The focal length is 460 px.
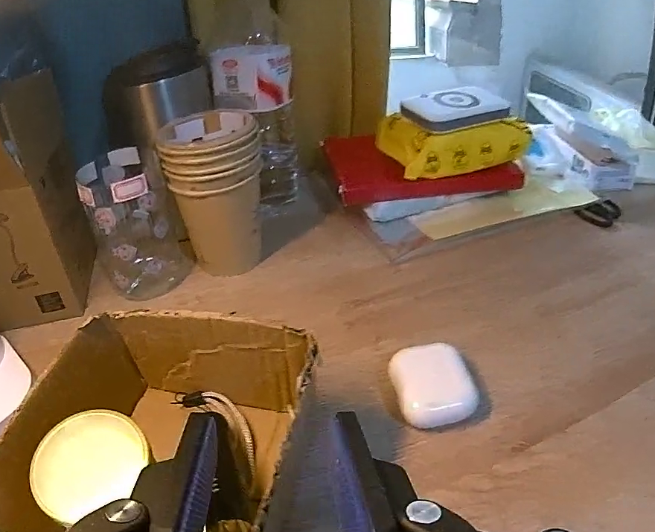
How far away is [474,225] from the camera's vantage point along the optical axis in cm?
39.1

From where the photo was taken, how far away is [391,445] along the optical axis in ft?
0.773

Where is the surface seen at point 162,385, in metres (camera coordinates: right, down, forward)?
(-0.099, 0.072, 0.259)

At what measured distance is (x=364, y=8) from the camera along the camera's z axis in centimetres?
38.0

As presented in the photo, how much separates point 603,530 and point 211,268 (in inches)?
12.84

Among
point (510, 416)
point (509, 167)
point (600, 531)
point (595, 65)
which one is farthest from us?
point (595, 65)

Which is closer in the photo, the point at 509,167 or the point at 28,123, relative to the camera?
the point at 28,123

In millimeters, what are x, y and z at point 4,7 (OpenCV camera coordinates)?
(-241, -213, 251)

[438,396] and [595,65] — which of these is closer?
[438,396]

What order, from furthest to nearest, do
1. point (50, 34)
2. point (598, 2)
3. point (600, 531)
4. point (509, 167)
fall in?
point (598, 2)
point (509, 167)
point (50, 34)
point (600, 531)

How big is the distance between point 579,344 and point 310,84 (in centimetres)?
32.2

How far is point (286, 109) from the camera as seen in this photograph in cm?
37.2

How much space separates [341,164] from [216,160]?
155mm

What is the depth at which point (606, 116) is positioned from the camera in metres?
0.489

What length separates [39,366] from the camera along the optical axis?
28.0 centimetres

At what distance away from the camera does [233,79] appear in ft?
1.123

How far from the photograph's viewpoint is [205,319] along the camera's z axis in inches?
8.67

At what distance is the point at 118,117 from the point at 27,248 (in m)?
0.130

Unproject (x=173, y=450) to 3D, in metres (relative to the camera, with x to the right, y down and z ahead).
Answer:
(-0.084, 0.102, 0.229)

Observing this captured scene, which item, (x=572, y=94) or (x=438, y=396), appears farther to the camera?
(x=572, y=94)

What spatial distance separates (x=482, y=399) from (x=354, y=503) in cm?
19.6

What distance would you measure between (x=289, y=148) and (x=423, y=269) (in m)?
0.156

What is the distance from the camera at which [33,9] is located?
0.264 metres
